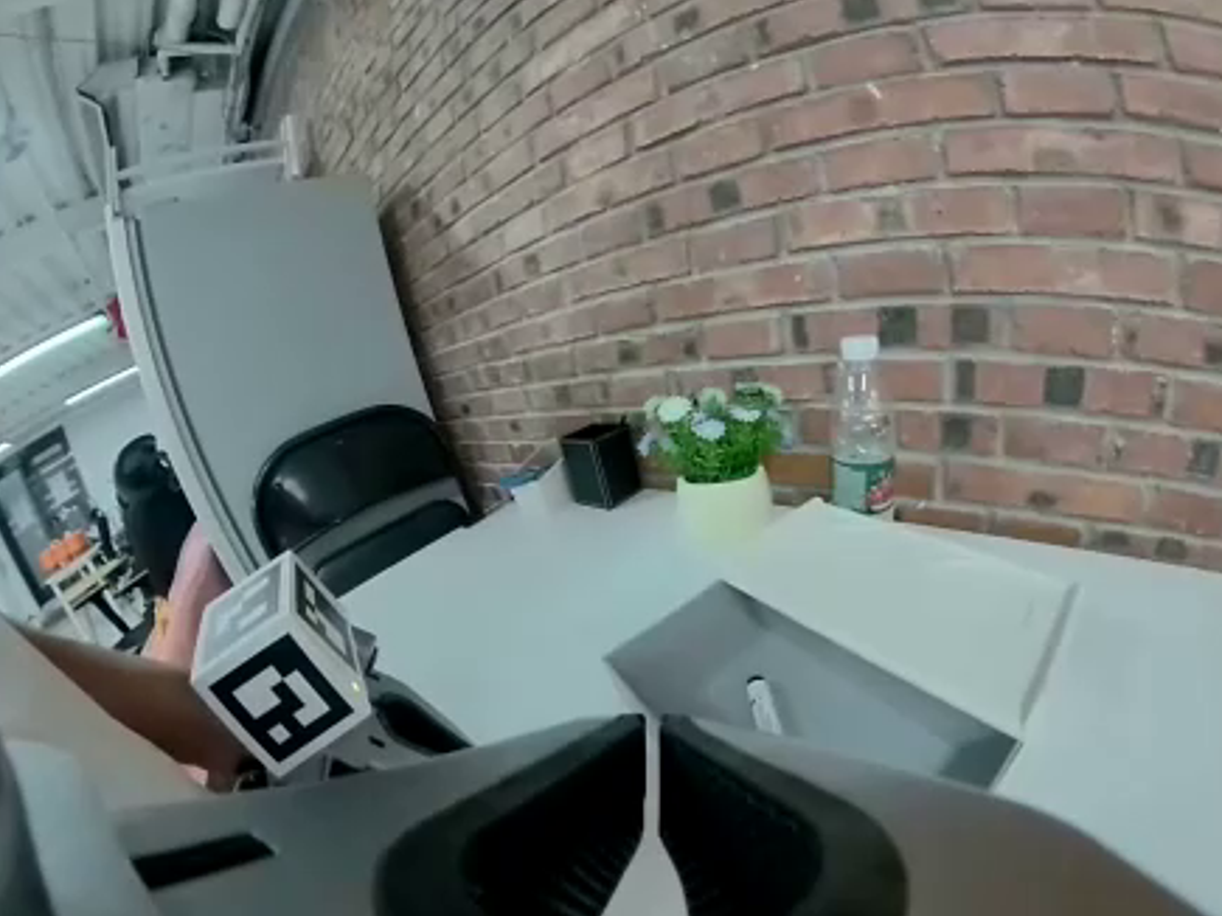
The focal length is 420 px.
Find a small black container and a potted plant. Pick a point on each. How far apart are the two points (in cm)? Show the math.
Small black container: pixel (596, 456), depth ≈ 62.9 cm
Potted plant: pixel (723, 456), depth ≈ 49.0 cm
Gap across the image ≈ 17.0 cm
Depth gap = 62.9 - 49.0 = 13.9 cm
Total distance = sqrt(gap across the image^2 + depth gap^2) = sqrt(17.0^2 + 13.9^2) = 22.0 cm
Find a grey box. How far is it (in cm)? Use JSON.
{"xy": [692, 664], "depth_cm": 33.5}
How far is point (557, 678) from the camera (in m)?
0.365
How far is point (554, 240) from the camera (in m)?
0.598
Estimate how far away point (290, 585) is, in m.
0.165
